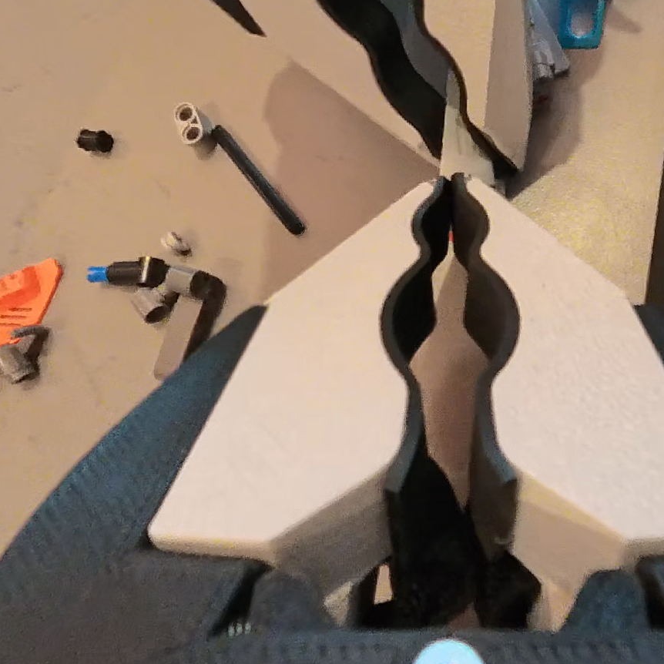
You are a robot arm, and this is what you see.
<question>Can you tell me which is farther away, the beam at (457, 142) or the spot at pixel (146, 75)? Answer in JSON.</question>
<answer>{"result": "spot at pixel (146, 75)"}</answer>
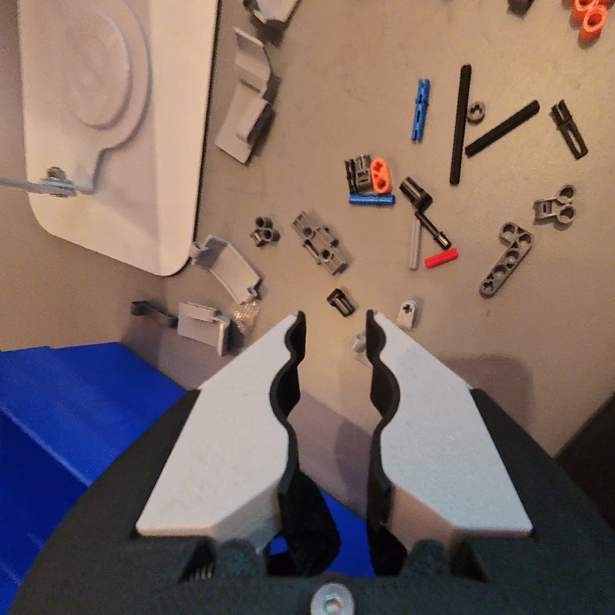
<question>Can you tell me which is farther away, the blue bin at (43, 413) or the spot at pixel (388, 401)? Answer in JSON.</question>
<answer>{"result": "blue bin at (43, 413)"}</answer>
